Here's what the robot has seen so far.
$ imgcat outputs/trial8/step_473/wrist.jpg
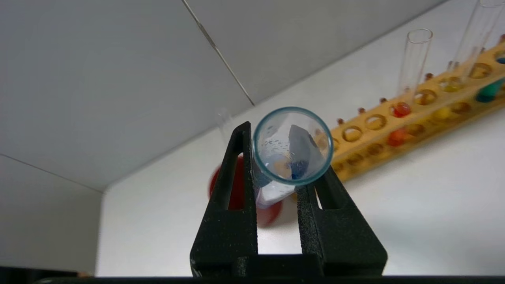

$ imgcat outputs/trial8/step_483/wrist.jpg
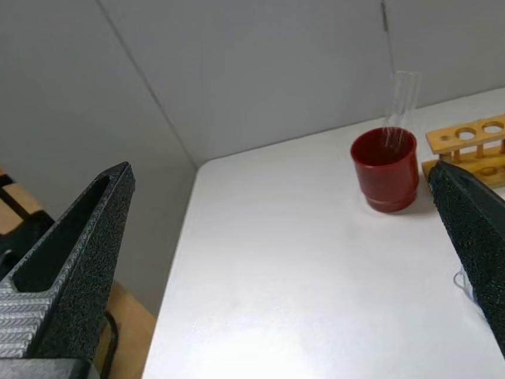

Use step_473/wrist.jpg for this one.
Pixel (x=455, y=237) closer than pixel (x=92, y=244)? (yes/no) yes
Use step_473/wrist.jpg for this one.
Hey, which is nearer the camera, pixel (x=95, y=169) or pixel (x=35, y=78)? The closer one is pixel (x=35, y=78).
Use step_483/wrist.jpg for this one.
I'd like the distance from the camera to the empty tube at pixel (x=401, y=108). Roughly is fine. I'd say 0.65 m.
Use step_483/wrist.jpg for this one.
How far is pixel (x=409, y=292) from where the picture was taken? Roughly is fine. Approximately 0.43 m.
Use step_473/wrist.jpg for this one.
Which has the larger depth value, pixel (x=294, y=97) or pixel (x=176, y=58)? Pixel (x=294, y=97) is the farther one.
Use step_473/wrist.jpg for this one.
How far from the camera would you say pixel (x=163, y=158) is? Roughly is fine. Somewhere near 0.55 m.
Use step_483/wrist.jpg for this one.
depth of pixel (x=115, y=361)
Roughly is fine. Close to 1.46 m.
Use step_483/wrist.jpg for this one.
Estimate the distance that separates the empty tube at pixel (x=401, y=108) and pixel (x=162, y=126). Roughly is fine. Straight line: 0.44 m.
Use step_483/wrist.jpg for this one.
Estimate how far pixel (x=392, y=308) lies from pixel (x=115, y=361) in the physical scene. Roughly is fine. approx 1.35 m
